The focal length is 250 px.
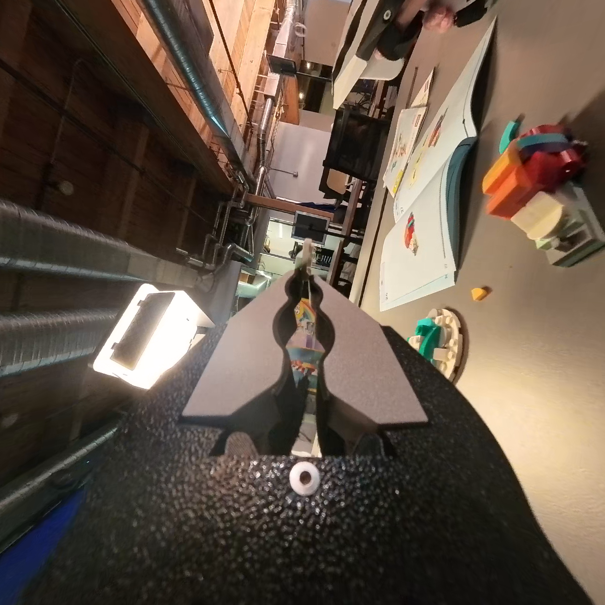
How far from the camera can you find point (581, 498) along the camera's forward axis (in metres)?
0.083

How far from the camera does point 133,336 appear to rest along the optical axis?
0.522 metres

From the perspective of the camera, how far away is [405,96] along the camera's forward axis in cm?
56.8

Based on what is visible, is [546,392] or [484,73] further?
[484,73]

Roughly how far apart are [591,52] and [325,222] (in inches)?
84.33

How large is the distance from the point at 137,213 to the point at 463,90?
4223mm

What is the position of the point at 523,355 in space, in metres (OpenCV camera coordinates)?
(0.102, 0.024, 0.116)

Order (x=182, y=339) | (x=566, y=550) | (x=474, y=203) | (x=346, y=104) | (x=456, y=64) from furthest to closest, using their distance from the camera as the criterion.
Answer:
(x=346, y=104), (x=182, y=339), (x=456, y=64), (x=474, y=203), (x=566, y=550)

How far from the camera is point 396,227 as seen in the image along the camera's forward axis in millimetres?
323

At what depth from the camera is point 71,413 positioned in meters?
2.928

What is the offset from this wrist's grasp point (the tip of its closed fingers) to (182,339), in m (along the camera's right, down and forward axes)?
(-0.338, 0.121, 0.565)

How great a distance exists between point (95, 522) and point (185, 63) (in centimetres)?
379.6

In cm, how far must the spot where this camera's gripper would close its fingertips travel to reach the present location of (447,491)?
11.9

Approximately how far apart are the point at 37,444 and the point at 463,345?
13.476ft

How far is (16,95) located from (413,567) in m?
3.418

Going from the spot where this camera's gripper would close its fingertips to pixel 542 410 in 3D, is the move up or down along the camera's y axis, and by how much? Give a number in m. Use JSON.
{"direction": "down", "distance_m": 0.059}

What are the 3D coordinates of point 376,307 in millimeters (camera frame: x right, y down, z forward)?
(113, 7, 387)

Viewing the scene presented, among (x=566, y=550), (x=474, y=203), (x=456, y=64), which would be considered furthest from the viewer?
(x=456, y=64)

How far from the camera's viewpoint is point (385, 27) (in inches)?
8.73

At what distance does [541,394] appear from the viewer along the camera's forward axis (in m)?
0.104

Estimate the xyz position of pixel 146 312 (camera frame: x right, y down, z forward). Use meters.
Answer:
(-0.337, 0.021, 0.548)

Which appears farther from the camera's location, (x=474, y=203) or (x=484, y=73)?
(x=484, y=73)

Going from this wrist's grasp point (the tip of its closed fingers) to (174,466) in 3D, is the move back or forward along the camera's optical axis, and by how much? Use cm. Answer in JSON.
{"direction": "back", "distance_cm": 9.7}

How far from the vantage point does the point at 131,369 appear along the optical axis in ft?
1.597

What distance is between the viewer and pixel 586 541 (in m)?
0.079

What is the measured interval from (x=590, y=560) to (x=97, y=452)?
2.183 meters

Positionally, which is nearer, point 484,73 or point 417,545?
point 417,545
